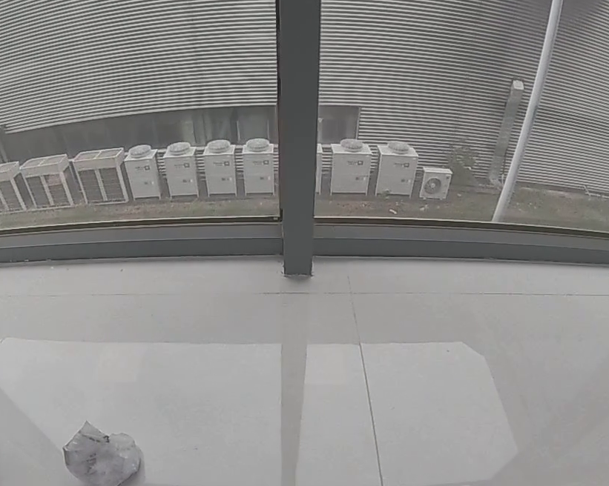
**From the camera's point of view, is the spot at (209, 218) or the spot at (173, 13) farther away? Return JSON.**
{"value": "spot at (209, 218)"}

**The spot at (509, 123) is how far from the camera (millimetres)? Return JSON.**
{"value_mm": 853}

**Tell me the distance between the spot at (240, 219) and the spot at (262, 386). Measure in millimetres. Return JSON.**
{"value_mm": 469}

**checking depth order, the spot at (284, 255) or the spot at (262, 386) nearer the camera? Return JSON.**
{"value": "spot at (262, 386)"}

